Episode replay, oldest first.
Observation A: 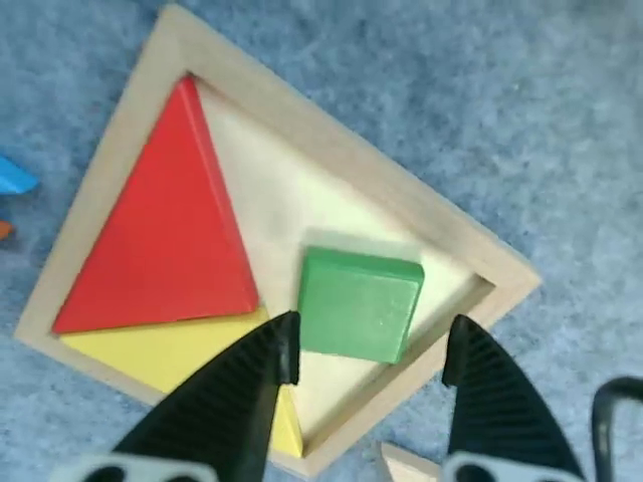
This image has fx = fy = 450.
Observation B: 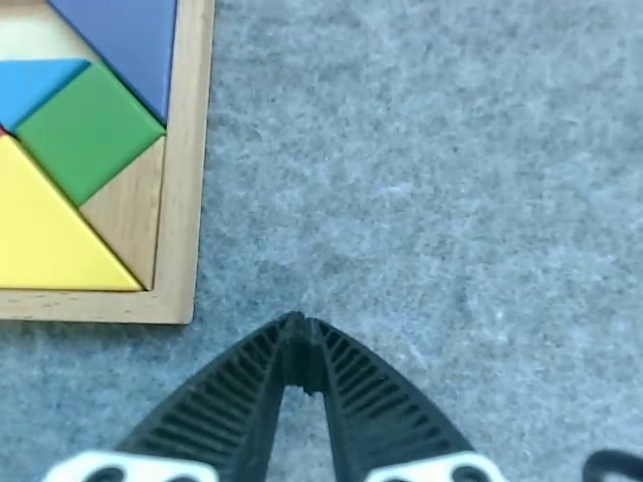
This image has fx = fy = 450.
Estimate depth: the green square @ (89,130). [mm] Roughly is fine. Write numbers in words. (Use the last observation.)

one hundred forty-one millimetres

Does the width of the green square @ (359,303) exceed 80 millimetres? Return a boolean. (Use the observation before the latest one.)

false

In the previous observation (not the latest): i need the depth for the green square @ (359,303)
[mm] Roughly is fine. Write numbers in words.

one hundred thirty-five millimetres

